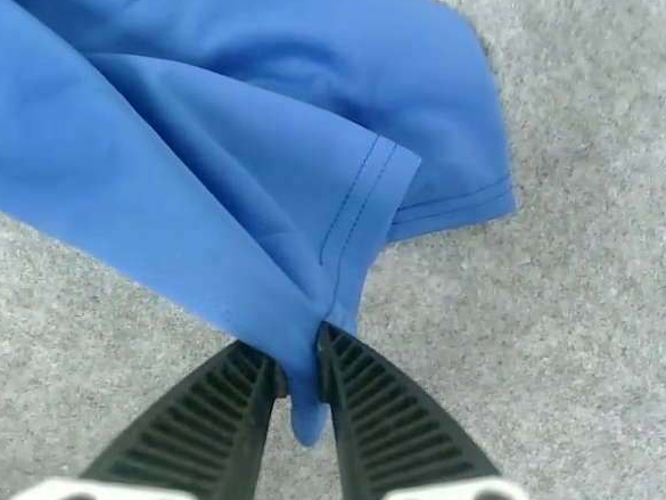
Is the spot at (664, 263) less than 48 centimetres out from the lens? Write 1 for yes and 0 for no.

1

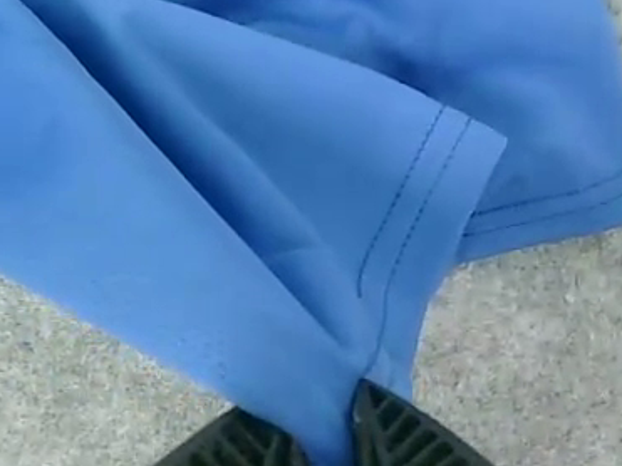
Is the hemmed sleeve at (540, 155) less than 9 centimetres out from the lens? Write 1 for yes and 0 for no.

0

